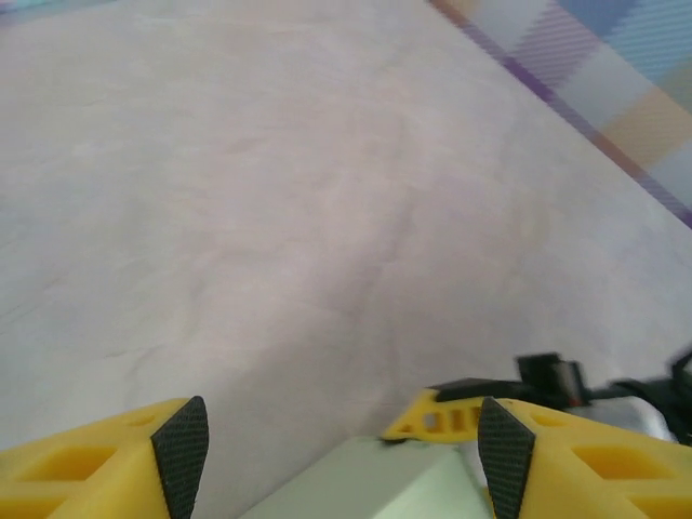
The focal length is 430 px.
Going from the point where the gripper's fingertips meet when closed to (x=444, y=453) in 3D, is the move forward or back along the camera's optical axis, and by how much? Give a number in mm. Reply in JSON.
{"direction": "forward", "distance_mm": 84}

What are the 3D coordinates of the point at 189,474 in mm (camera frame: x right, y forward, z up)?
(-30, 83, -42)

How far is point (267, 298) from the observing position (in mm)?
296

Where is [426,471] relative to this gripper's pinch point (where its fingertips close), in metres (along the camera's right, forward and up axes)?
(0.034, 0.077, -0.050)

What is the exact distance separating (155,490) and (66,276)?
0.761 ft

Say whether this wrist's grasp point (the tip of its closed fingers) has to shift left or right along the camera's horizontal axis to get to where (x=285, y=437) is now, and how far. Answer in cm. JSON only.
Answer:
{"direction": "left", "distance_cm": 3.4}

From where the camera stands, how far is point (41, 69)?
0.316 meters

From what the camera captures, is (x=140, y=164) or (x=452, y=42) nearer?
(x=140, y=164)

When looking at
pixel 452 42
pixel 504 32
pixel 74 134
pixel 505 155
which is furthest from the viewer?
pixel 504 32

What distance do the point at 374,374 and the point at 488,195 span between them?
242 mm

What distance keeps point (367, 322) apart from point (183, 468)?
0.793ft

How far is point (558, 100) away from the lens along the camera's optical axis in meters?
0.637

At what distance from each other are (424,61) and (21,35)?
406 mm

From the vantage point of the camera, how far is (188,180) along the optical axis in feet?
1.042

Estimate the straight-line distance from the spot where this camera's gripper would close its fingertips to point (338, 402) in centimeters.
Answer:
19.6

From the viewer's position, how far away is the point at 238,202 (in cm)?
32.4

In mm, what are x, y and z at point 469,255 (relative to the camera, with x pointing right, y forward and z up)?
(119, 389, 5)

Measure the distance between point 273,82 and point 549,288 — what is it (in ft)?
1.083

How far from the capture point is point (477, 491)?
17.3 cm

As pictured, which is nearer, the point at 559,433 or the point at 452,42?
the point at 559,433

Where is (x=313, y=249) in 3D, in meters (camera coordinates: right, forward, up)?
(-0.021, 0.329, 0.009)

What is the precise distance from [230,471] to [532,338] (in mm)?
269

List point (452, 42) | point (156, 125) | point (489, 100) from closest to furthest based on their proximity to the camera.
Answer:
point (156, 125), point (489, 100), point (452, 42)

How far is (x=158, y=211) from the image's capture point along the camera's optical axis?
0.297 metres

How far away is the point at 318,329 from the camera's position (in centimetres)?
30.0

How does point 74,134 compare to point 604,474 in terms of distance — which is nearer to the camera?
point 604,474

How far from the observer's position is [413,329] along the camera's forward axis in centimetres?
32.8
